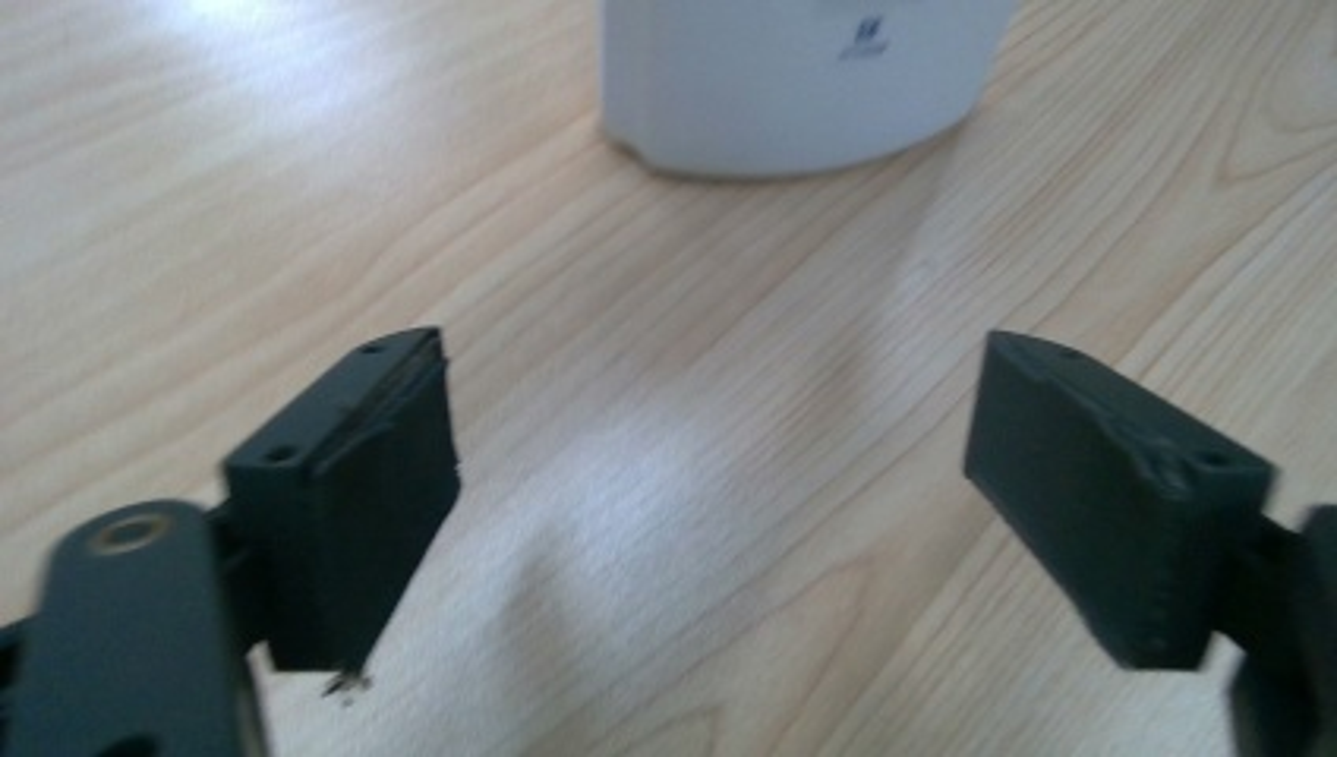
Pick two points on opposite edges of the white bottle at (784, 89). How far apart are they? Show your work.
True span ≈ 9.8 cm
Edges: (600, 89), (982, 89)
Span in the image = 982 - 600 = 382 px
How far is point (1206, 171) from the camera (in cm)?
17.6
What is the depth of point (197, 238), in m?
0.169
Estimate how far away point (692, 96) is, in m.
0.155
